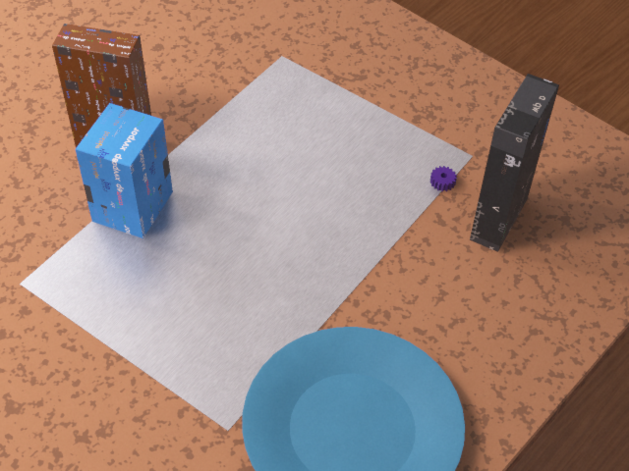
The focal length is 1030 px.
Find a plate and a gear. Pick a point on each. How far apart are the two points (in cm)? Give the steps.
Plate: pixel (352, 406), depth ≈ 102.6 cm
Gear: pixel (443, 179), depth ≈ 120.4 cm
Gap across the image ≈ 26.2 cm
Depth gap = 120.4 − 102.6 = 17.8 cm
Distance = √(gap across the image² + depth gap²) = √(26.2² + 17.8²) = 31.7 cm
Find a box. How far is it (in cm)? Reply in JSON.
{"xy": [125, 170], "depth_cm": 106.9}
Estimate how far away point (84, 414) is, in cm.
101.9
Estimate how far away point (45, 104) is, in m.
1.29
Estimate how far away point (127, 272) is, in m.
1.13
